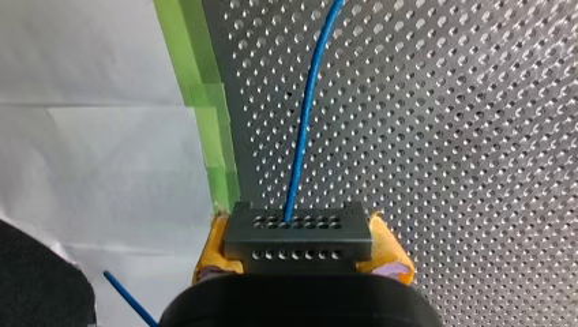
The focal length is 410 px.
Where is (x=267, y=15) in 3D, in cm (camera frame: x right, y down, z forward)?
(-2.3, -16.1, 41.5)

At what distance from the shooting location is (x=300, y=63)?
43.4 centimetres

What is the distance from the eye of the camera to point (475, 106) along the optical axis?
43.3 cm

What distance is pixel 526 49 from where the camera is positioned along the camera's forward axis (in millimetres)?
398

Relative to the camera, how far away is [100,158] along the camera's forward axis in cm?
54.5

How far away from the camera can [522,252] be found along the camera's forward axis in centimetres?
51.8

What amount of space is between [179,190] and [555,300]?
20.65 inches

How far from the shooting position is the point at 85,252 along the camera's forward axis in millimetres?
665

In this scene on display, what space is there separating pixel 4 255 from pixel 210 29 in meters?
0.48

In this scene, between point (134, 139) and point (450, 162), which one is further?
point (134, 139)

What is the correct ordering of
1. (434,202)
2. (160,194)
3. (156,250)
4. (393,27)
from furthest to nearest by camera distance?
(156,250)
(160,194)
(434,202)
(393,27)

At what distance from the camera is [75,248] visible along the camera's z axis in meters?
0.66

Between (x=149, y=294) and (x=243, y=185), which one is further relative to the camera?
(x=149, y=294)

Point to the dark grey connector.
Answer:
[297,237]

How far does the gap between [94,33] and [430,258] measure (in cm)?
48.8

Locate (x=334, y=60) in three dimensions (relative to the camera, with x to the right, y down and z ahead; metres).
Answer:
(0.046, -0.119, 0.428)

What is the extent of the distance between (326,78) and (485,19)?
0.16 m

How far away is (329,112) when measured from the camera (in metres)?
0.46

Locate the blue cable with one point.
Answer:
(306, 130)
